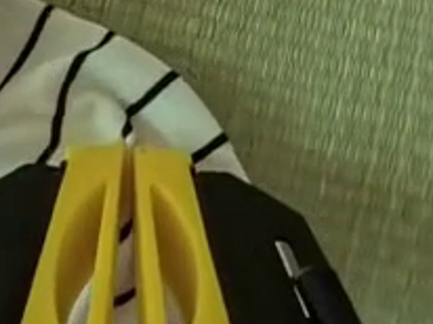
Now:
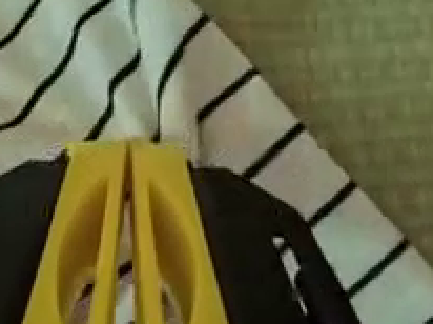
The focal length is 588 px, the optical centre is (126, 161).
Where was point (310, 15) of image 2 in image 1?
out of view
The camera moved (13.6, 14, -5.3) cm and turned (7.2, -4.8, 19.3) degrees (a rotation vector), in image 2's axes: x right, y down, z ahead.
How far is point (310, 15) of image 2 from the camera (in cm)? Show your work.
Same point in image 1: out of view, so can't triangulate
Estimated depth ≈ 18.6 cm
